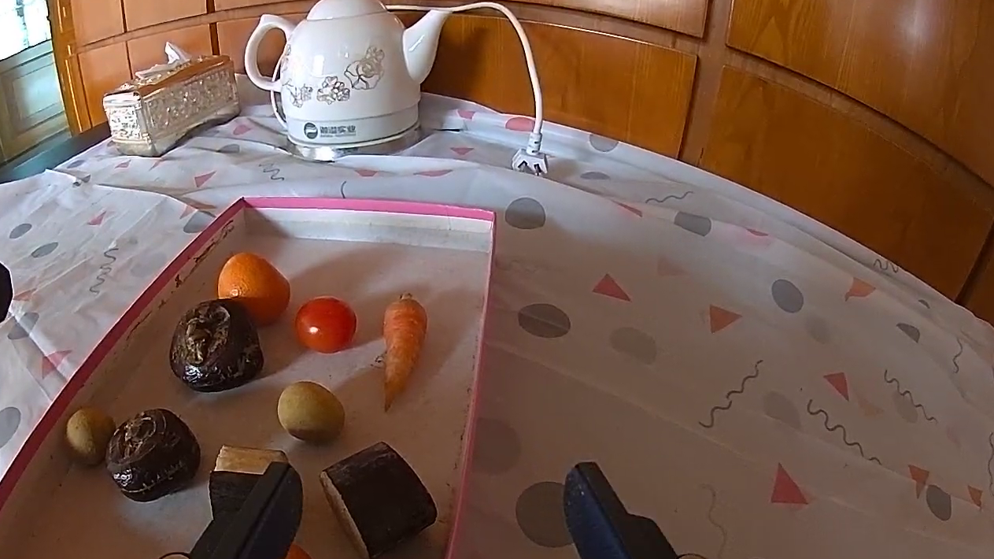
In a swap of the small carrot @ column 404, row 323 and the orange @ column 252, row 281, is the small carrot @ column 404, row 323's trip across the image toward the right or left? Left.
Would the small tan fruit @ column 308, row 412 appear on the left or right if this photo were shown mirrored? Right.
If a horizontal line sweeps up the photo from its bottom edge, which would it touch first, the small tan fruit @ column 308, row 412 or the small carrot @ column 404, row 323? The small tan fruit.
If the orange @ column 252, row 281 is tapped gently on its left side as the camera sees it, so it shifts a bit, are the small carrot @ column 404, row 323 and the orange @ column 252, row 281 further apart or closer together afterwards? Closer together.
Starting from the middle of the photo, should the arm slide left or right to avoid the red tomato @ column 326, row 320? Right.
